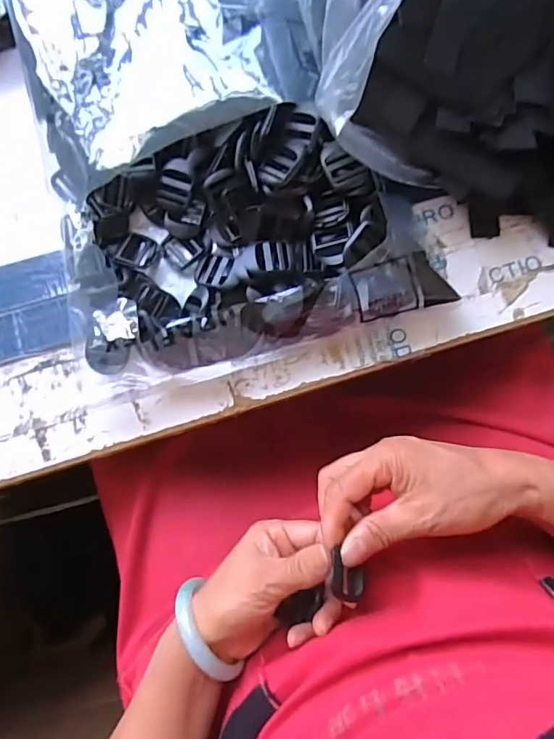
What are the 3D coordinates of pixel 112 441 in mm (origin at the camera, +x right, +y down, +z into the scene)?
(-129, 56, 392)

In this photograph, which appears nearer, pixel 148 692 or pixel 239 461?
pixel 148 692

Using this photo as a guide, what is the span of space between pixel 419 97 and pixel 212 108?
145 millimetres

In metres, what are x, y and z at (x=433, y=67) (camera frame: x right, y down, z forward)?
(0.110, -0.212, 0.352)

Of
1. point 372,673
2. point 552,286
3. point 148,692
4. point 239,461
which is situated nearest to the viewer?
point 372,673

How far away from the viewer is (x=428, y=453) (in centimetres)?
31.7

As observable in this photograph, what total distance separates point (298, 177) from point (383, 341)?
0.456 ft

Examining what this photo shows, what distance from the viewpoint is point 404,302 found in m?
0.361

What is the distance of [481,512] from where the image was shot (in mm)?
304

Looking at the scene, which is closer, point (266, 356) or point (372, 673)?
point (372, 673)

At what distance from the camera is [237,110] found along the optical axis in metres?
0.345

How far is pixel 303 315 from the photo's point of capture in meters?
0.356

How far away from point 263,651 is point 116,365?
22.8 cm

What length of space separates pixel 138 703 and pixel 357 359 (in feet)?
0.937

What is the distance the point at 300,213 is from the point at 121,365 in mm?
175

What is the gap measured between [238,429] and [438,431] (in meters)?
0.186

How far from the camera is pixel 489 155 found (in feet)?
1.167

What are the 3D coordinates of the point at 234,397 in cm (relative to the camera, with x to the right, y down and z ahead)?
(-3.3, 2.2, 39.2)

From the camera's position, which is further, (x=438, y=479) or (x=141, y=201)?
(x=141, y=201)

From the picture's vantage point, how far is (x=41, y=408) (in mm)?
396

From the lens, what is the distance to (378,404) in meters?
0.477

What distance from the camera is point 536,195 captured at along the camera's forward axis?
0.369 metres

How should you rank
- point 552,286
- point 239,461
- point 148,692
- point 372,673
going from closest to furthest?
point 372,673 < point 148,692 < point 552,286 < point 239,461
